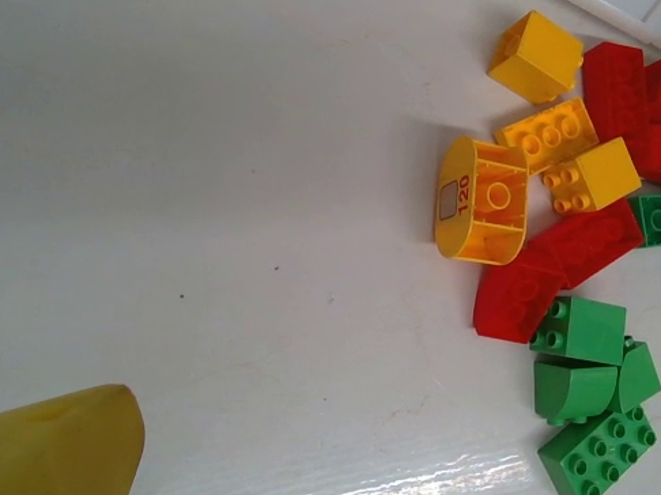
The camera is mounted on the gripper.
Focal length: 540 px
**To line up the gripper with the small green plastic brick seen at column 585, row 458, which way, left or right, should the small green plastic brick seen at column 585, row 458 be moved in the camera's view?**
left

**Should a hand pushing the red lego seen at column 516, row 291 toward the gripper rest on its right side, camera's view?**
yes

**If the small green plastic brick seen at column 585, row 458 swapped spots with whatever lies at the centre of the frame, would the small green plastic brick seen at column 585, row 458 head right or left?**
left

